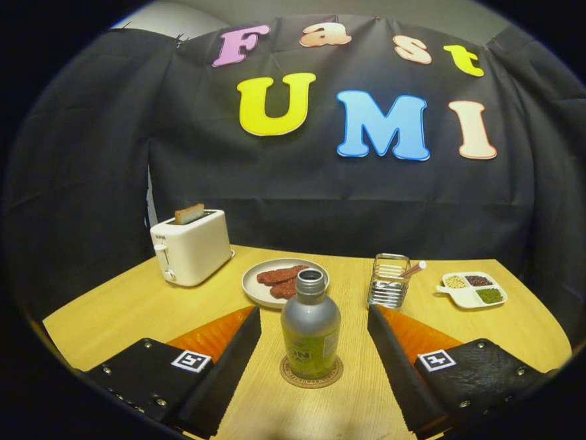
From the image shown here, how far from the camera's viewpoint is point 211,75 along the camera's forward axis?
684 millimetres

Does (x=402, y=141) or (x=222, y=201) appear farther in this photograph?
(x=222, y=201)

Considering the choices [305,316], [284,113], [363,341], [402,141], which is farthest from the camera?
[284,113]

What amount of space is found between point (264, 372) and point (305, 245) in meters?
0.55

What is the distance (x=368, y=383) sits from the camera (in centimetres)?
18.2

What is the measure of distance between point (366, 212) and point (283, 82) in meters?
0.62

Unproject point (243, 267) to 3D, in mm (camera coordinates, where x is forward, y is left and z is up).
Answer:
(515, 124, -134)

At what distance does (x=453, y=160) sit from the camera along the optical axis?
1.702 ft

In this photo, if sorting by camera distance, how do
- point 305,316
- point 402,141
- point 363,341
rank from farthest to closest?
point 402,141
point 363,341
point 305,316

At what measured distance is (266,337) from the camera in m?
0.29

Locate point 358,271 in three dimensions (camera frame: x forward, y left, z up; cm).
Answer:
(47.5, -15.1, -13.9)

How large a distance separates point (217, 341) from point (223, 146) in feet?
2.62

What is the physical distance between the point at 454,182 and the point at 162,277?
3.009 ft

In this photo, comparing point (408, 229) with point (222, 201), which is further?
point (222, 201)

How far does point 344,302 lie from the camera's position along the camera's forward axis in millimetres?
375

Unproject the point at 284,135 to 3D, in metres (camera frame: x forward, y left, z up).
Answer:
(0.688, 0.037, 0.332)

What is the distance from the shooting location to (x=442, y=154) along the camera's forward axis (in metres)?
0.53

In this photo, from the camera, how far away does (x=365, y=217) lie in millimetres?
661

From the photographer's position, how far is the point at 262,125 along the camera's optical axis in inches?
27.66

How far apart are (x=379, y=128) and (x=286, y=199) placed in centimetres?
41.2

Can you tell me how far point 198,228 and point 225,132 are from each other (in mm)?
490

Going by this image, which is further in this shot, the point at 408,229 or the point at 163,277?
the point at 408,229

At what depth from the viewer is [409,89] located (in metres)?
0.52
